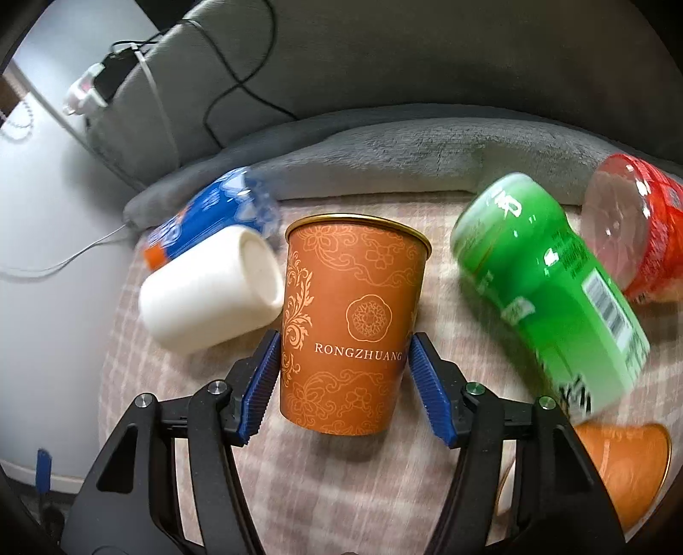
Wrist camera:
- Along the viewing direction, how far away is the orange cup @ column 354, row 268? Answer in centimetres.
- The orange cup @ column 354, row 268 sits about 9.5 centimetres away.
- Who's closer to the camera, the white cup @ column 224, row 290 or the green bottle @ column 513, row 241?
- The green bottle, it seems.
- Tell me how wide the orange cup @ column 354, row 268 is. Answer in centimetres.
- About 5.5 centimetres across.
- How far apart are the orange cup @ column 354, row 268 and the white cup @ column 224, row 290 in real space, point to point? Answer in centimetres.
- Roughly 8.7 centimetres.
